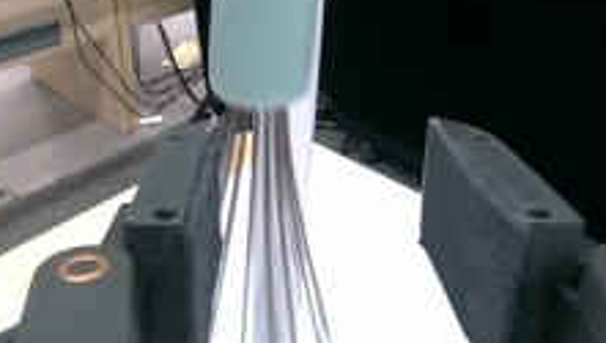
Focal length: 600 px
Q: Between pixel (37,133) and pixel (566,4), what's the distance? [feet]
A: about 5.4 ft
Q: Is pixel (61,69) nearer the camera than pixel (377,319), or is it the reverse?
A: pixel (377,319)
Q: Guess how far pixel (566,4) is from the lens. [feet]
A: about 2.2 ft
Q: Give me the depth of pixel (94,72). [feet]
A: about 5.5 ft
